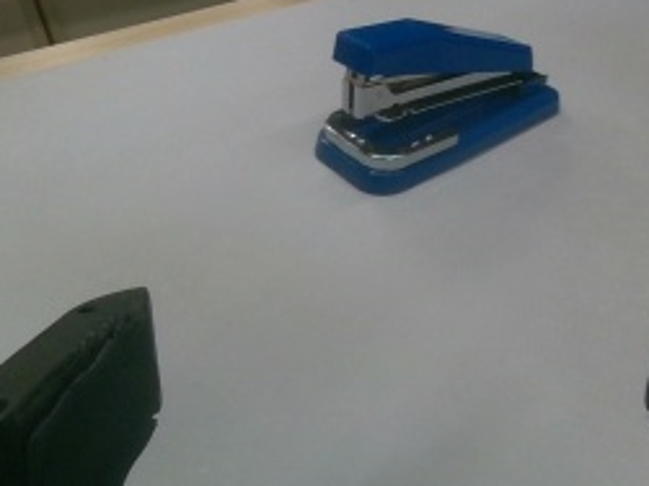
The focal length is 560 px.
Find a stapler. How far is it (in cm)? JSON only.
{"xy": [448, 91], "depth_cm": 26.7}
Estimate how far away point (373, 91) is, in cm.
24.1
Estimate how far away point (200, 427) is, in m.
0.168
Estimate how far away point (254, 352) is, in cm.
18.8
